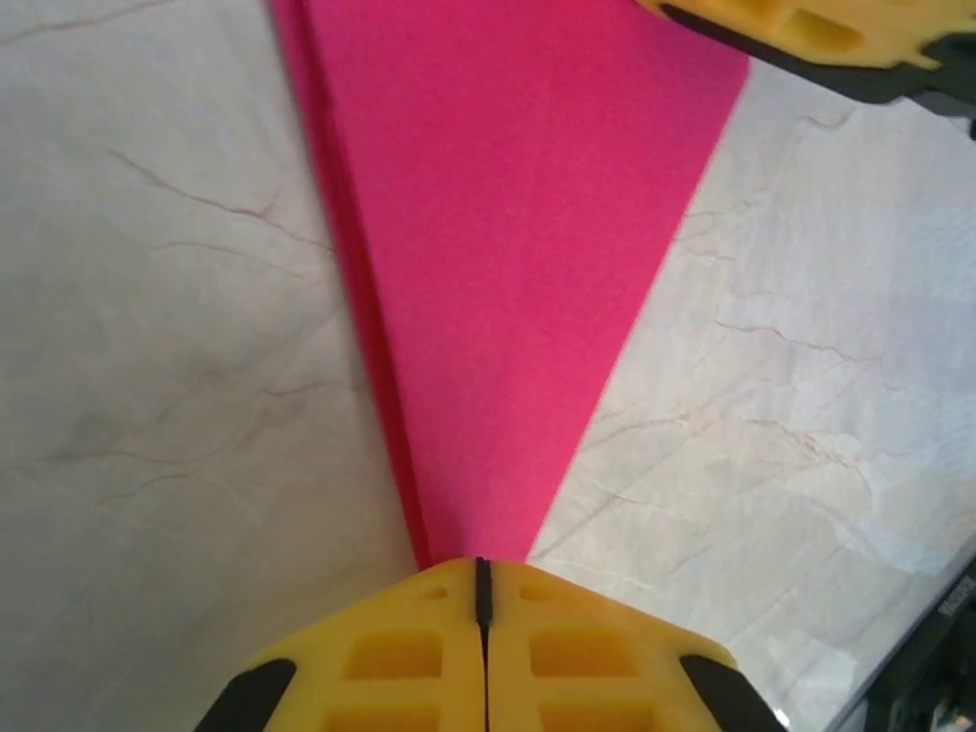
- What distance along the pointing axis separates the jaws from the pink paper sheet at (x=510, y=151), in cm? Answer in a sentence.
- The fingertips would draw level with the pink paper sheet after a forward move of 2.8 cm.
- Alignment to the pink paper sheet, two components please: lateral and vertical. [cm] Answer in a sentence.
- Along its own axes, the gripper should go toward the pink paper sheet by 0.4 cm right and 6.2 cm up.
